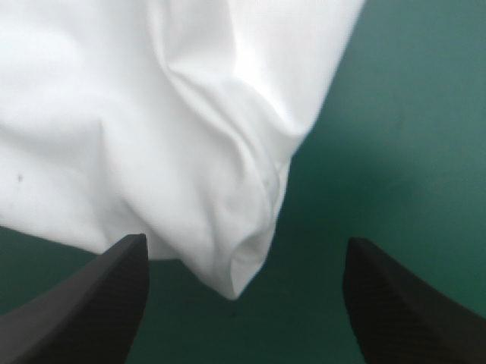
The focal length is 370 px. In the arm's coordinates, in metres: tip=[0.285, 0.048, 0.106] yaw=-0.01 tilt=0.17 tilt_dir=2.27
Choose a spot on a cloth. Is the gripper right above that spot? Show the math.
Cloth: at (157, 117)
Spot straight below the gripper: (250, 244)
Gap right in the image ≈ -0.033 m
Gap up in the image ≈ 0.046 m
Image right, in the arm's axes = (cos(yaw), sin(yaw)) = (cos(-0.01), sin(-0.01)) = (1.000, -0.010)
Image up, in the arm's axes = (-sin(yaw), cos(yaw)) = (0.010, 1.000)
Move = gap right × image right + gap up × image up = -0.033 × (1.000, -0.010) + 0.046 × (0.010, 1.000) = (-0.033, 0.046) m
Target = tip + move = (0.285, 0.048) + (-0.033, 0.046) = (0.252, 0.094) m
Length of the move = √((-0.033)² + 0.046²) = 0.057 m
Lined up (within 0.02 m)? 0.057 ≥ 0.02, so no
